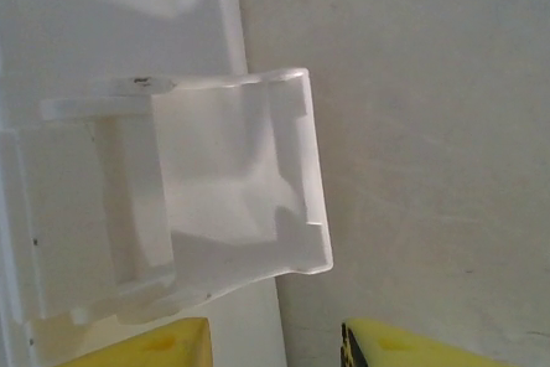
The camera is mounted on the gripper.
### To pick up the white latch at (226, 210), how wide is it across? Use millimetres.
47 millimetres

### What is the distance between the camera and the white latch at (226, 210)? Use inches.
4.5 inches

